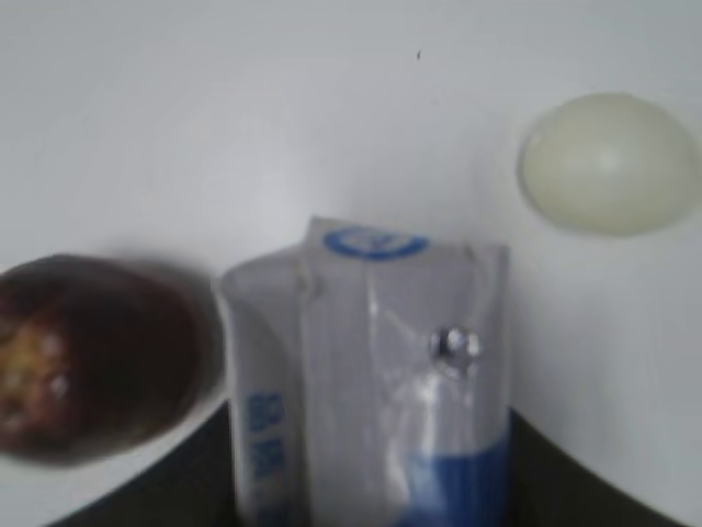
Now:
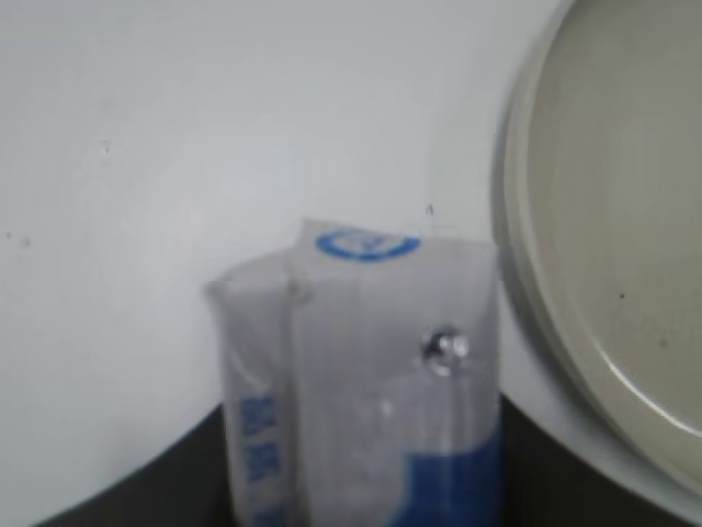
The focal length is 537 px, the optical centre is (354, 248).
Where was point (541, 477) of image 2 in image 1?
on the gripper
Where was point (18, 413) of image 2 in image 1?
out of view
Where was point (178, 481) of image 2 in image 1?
on the gripper
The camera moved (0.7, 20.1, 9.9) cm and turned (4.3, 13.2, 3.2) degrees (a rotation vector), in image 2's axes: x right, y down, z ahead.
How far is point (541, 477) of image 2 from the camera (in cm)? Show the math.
In image 1: it moves with the camera, so can't triangulate
Depth by eye ≈ 7.2 cm
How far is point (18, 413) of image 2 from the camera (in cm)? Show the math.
In image 1: out of view, so can't triangulate
Depth by eye ≈ 12.7 cm
